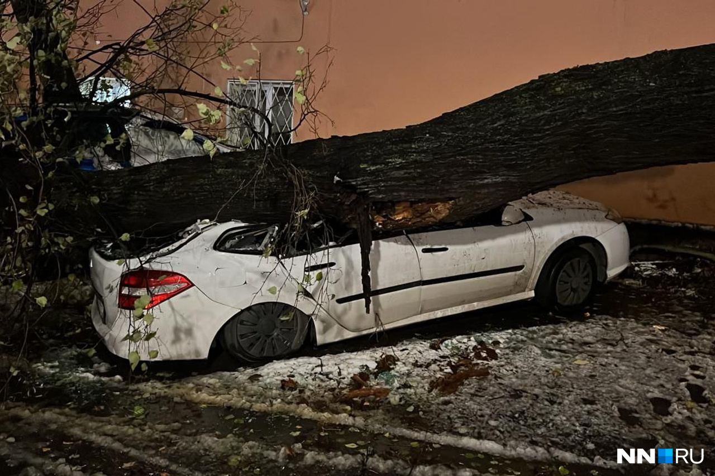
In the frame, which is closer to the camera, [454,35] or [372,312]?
[372,312]

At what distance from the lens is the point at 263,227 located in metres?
4.47

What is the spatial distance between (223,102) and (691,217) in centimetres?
584

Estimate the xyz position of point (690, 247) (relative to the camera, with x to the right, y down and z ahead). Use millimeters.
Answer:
(4055, 116, 7020)

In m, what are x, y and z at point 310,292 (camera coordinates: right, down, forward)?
(-0.36, 0.41, 4.37)

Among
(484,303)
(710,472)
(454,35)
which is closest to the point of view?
(710,472)

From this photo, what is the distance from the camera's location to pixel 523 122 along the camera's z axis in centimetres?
385

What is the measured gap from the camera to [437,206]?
14.9 ft

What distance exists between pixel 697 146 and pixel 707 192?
406 cm

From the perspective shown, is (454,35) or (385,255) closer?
(385,255)

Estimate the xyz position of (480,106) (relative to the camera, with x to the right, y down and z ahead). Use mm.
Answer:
(860, -925, 4047)

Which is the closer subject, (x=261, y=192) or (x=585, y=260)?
(x=261, y=192)

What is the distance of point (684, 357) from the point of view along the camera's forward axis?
457 cm

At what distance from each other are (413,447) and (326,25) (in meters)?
6.10

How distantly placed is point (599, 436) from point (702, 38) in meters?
5.17

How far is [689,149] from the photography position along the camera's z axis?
357cm

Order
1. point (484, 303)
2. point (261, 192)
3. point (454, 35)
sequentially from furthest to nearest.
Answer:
point (454, 35)
point (484, 303)
point (261, 192)

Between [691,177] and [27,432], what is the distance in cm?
729

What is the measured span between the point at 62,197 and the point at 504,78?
5351mm

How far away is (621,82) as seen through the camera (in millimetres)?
3553

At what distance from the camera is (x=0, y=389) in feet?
13.0

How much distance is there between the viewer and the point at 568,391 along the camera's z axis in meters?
4.04

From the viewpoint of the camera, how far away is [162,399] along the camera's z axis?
396 cm
